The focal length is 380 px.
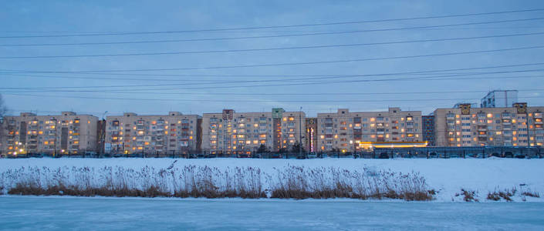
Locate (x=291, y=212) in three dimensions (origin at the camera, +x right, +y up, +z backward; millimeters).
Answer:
(839, -4244, -16438)

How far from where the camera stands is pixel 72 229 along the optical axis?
12.6 metres

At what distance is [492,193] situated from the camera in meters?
21.9

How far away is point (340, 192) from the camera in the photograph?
22406 mm

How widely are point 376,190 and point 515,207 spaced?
693cm

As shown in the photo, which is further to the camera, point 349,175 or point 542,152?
point 542,152

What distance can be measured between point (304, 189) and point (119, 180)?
1178 centimetres

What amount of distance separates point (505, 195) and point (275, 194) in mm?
13060

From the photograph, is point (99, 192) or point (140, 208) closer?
point (140, 208)

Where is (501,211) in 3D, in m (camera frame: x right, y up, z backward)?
(10.25, -4.28, -16.84)

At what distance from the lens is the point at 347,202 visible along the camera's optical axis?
2042cm

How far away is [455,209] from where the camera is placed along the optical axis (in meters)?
17.6

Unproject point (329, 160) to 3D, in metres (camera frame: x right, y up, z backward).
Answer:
(5.61, -4.43, -37.12)

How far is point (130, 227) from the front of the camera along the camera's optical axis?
13.0 meters

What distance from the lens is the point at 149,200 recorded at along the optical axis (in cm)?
2141

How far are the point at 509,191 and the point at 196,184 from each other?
1911 cm

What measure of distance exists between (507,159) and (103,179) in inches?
1294

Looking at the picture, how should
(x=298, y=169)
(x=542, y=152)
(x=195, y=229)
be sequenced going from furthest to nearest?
1. (x=542, y=152)
2. (x=298, y=169)
3. (x=195, y=229)

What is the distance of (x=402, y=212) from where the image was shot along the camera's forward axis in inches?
656

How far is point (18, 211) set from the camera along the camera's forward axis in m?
16.6

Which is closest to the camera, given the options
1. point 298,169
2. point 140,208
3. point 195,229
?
point 195,229

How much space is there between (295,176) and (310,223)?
11.5 m

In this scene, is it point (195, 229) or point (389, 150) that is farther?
point (389, 150)
